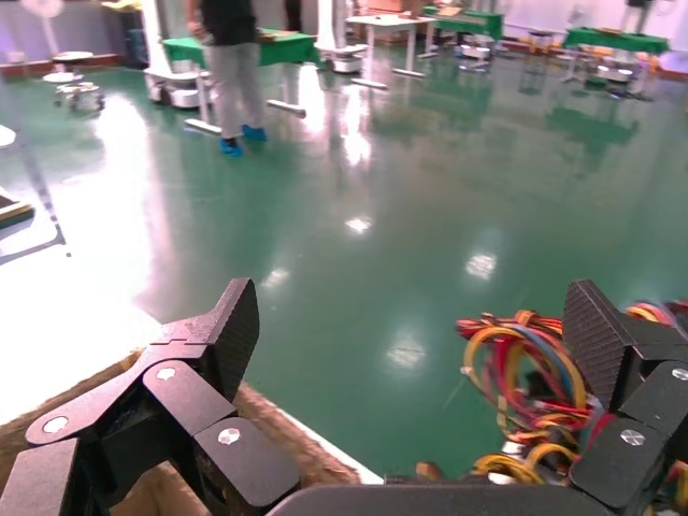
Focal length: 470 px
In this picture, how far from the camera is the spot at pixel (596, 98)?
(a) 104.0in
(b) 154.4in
b
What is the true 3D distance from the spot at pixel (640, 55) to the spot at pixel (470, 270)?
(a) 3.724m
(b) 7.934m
a
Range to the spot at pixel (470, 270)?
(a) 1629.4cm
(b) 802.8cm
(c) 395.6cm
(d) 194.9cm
d
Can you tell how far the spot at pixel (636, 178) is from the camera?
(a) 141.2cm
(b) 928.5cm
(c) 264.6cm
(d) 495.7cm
c
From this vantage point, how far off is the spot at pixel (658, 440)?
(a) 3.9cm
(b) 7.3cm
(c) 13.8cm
b
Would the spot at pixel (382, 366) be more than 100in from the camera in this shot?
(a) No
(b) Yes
a
